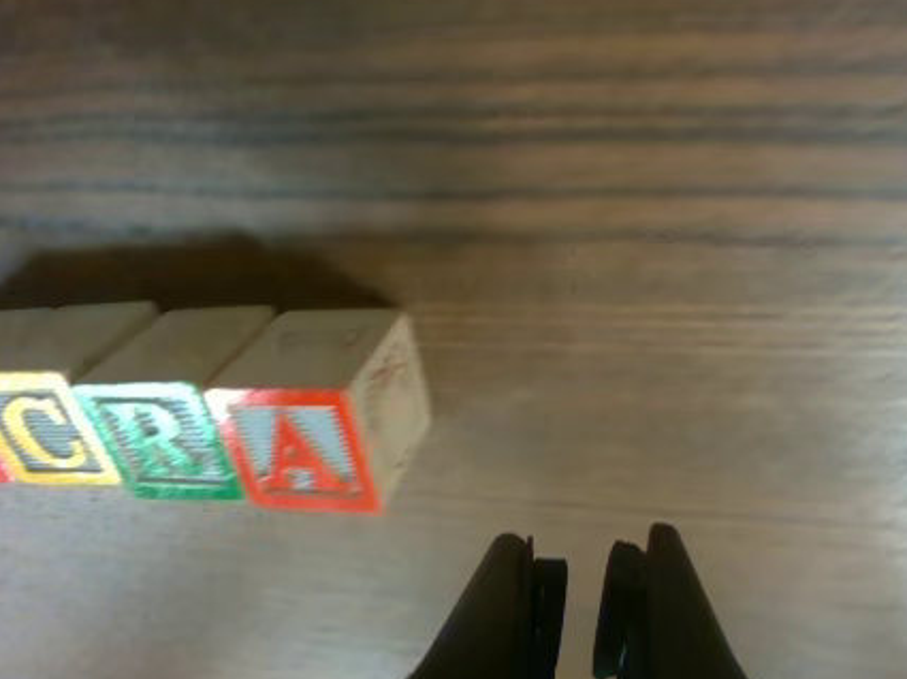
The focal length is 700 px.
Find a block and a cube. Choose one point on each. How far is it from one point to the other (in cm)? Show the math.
Block: pixel (319, 404), depth ≈ 12.7 cm
Cube: pixel (16, 381), depth ≈ 14.1 cm
Gap across the image ≈ 6.7 cm
Depth gap = 14.1 - 12.7 = 1.4 cm
Straight-line distance = √(gap across the image² + depth gap²) = √(6.7² + 1.4²) = 6.8 cm
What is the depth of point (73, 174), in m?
0.149
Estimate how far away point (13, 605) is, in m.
0.246
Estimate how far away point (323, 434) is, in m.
0.130
